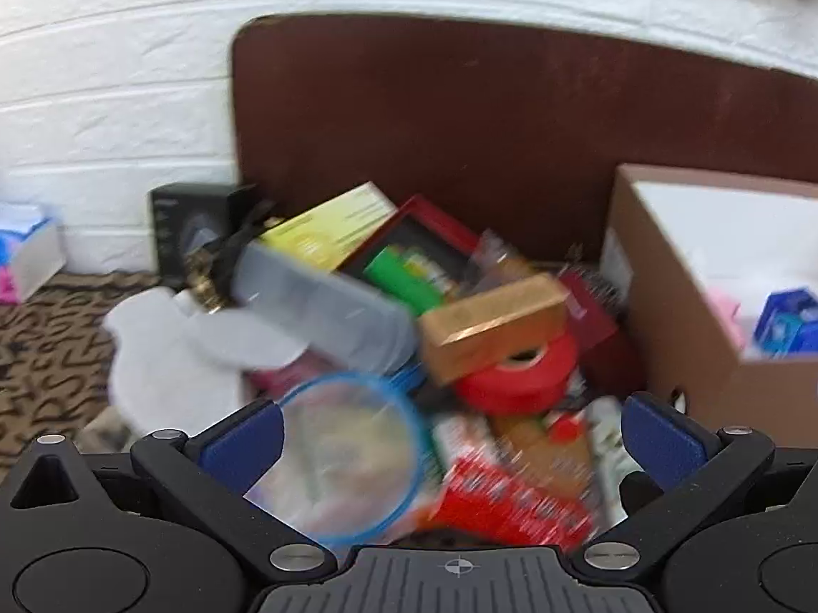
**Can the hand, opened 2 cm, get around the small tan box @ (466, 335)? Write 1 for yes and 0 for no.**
0

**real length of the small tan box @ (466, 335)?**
8.8 cm.

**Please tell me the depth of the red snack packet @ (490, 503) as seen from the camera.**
24.9 cm.

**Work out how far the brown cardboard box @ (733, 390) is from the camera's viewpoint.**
25.6 cm.

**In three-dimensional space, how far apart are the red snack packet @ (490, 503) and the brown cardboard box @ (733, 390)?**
14.2 cm.

